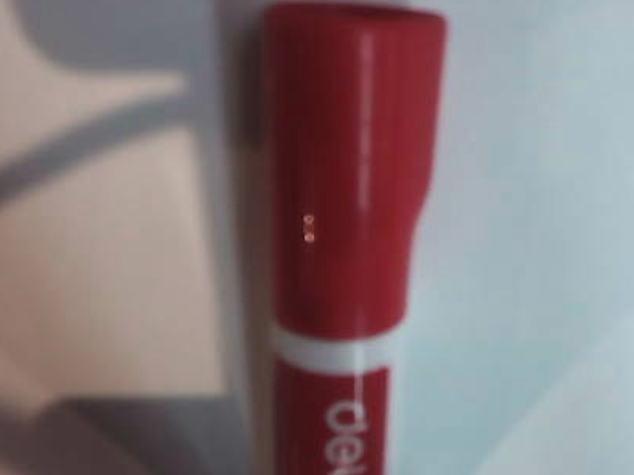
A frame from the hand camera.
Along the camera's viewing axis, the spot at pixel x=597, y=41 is 7.4 cm out.
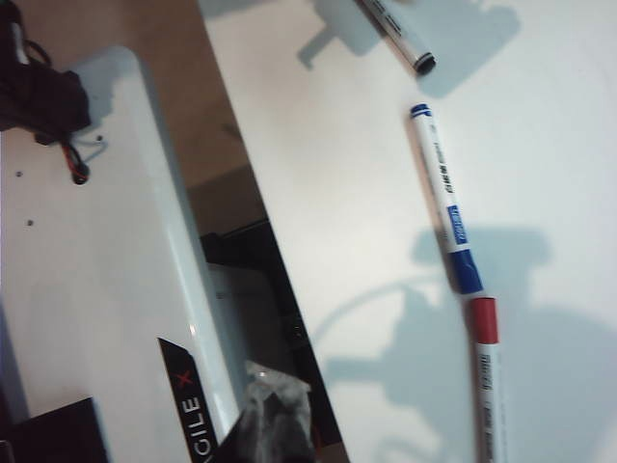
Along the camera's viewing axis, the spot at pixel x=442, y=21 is 34.3 cm out.
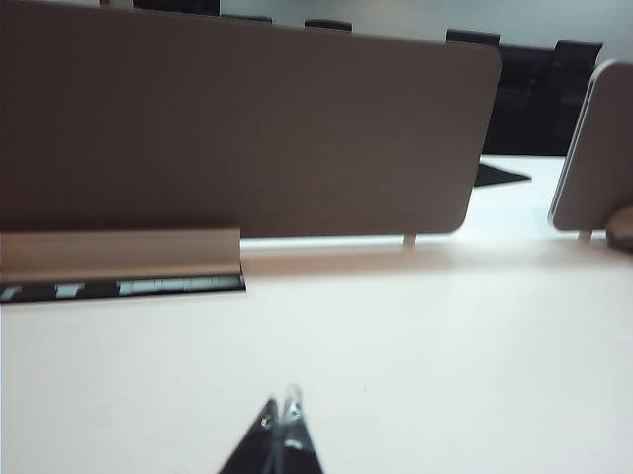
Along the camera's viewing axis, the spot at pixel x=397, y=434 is 42.5 cm out.
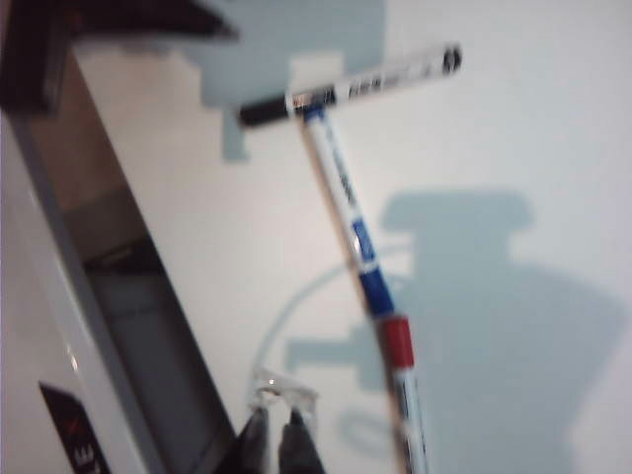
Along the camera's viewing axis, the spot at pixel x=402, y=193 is 29.7 cm out.
